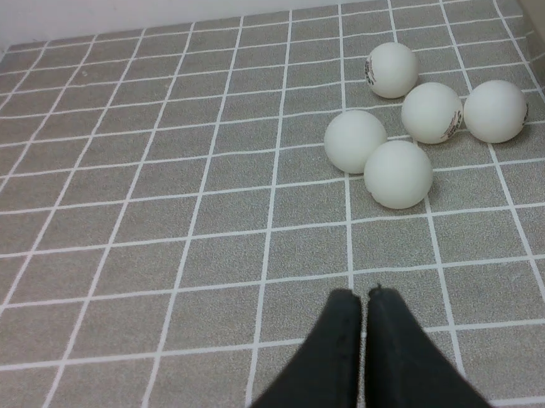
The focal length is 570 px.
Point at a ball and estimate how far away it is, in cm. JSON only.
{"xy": [397, 176], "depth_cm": 31.7}
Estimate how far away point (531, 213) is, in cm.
32.4
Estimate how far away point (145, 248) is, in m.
0.324
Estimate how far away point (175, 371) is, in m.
0.264
